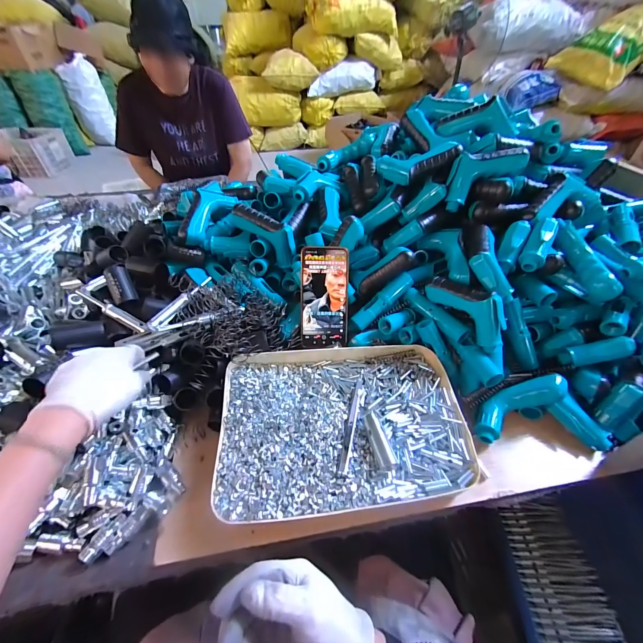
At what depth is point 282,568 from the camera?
0.975 feet

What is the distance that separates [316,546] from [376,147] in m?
0.974

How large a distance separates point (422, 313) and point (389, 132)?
425mm

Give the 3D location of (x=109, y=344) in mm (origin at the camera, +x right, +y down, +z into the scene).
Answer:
(-322, 34, 467)

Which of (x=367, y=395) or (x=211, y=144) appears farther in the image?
(x=211, y=144)

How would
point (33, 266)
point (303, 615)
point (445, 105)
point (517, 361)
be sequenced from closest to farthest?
point (303, 615), point (517, 361), point (445, 105), point (33, 266)

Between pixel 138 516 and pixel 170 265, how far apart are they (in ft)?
1.252

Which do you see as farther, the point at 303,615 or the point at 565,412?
the point at 565,412

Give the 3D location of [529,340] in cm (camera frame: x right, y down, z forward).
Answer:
(33.5, 3.1, 49.7)

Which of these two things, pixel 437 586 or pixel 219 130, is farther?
pixel 219 130

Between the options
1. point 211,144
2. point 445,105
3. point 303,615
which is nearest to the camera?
point 303,615

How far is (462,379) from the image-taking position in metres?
0.493

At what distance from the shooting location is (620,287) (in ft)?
1.479

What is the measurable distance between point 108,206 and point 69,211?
0.113 meters

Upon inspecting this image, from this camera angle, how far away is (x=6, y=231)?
87.3cm

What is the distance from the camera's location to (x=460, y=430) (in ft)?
1.355

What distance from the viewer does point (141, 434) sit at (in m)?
0.442

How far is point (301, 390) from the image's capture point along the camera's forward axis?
0.477m

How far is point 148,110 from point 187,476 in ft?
4.490

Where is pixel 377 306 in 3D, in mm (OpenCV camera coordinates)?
(94, -26, 515)

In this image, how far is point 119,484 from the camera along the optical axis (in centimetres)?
40.7

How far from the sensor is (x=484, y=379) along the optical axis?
44.5 cm

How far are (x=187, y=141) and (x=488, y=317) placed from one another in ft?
4.384
